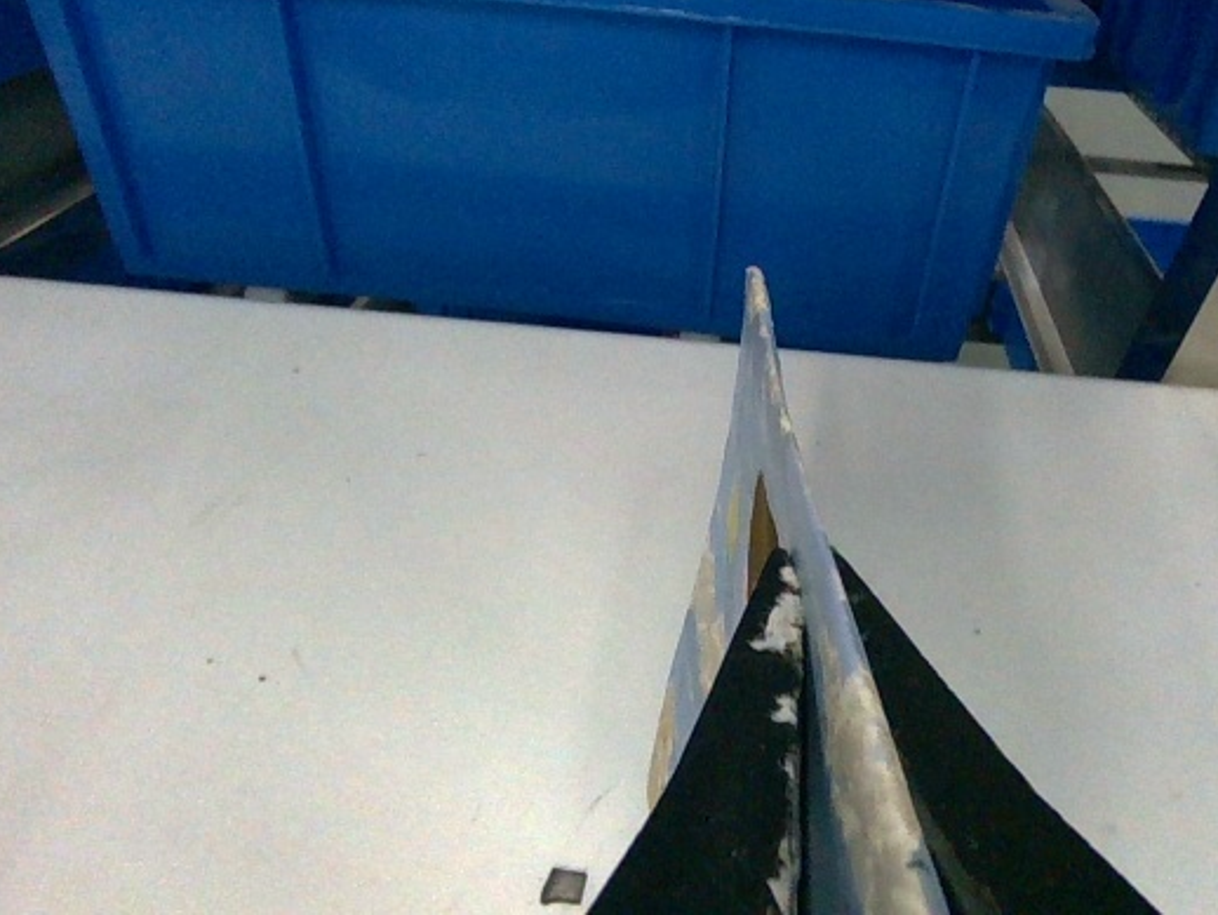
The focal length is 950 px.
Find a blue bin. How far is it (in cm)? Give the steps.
Position in the image: (527, 90)
Opposite edges: (36, 27), (1036, 124)
Size in pixels = sqrt((1036 - 36)**2 + (124 - 27)**2) = 1005 px
Real size ~ 43.6 cm
Depth = focal length * real size / size in pixels = 950 * 43.6 / 1005 = 41.2 cm
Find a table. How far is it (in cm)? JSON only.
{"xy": [295, 560], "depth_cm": 31.2}
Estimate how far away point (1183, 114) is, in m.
0.779
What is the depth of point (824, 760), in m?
0.076
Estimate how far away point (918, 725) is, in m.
0.072
